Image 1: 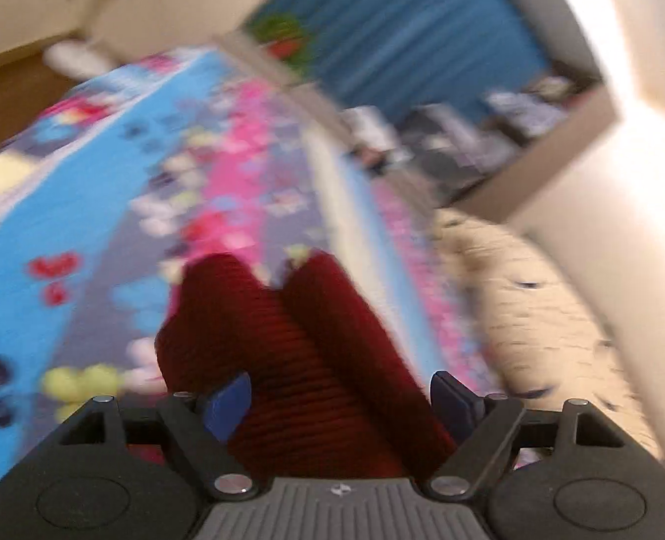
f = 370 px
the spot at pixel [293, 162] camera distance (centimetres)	105.9
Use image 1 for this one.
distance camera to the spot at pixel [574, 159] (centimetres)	232.7
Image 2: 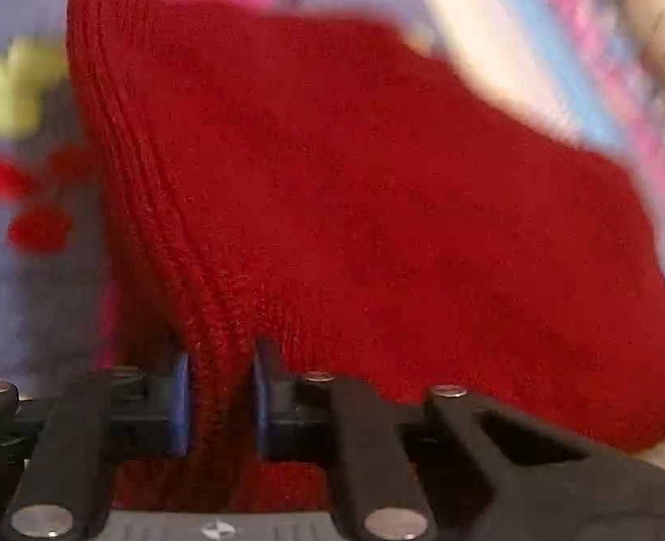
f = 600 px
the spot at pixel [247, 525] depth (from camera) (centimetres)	6.3
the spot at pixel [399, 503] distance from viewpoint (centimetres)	6.9
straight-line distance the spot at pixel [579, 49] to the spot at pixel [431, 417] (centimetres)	99.5
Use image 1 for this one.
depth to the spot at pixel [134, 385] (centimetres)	28.2
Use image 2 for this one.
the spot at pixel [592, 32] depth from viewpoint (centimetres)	104.9
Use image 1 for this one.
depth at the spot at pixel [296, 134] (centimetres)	132.6
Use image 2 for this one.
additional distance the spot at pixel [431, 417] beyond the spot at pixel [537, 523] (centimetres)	3.2
